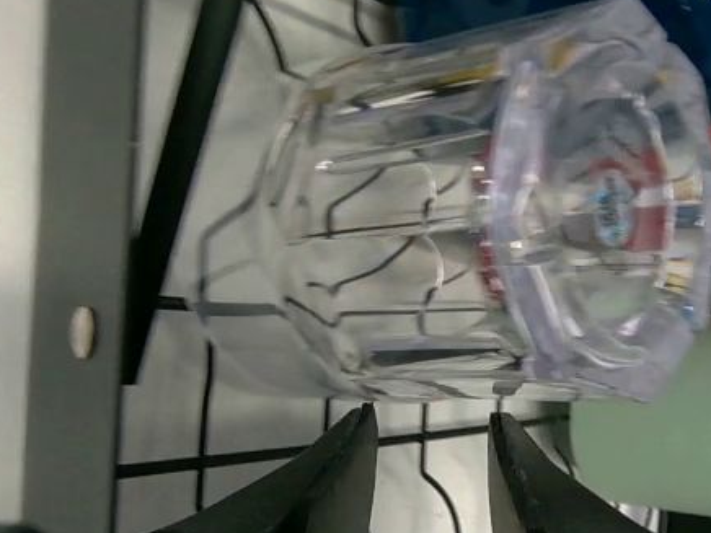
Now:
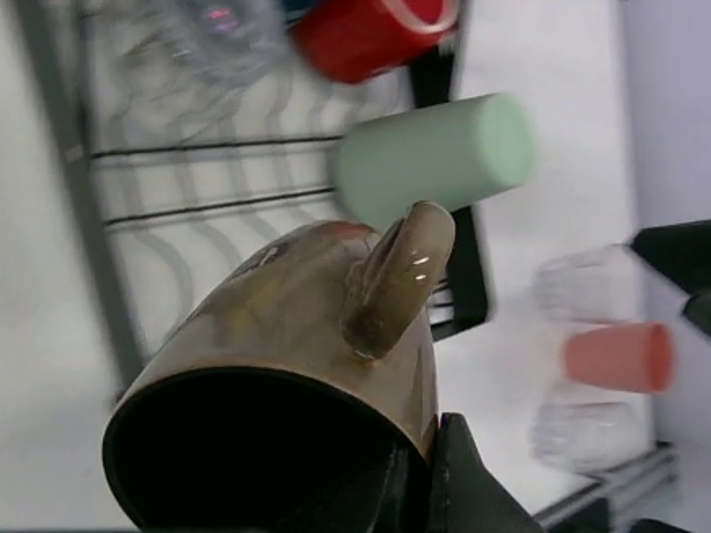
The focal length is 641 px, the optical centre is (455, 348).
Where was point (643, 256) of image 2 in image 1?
moved
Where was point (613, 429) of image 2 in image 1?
out of view
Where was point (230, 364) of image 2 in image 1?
moved
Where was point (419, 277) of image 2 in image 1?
moved
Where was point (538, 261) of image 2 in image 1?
out of view
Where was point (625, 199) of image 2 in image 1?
out of view
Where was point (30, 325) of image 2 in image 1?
out of view
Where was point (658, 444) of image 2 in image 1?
out of view
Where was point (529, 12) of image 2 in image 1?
out of view
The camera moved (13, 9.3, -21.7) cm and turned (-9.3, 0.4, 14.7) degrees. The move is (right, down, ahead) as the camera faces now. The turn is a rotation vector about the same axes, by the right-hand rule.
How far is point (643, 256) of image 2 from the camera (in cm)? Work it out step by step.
Same point in image 1: it moved, so can't triangulate
Depth by eye ≈ 33.5 cm
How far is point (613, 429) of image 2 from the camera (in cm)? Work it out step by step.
Same point in image 1: out of view, so can't triangulate
Depth by eye ≈ 77.7 cm
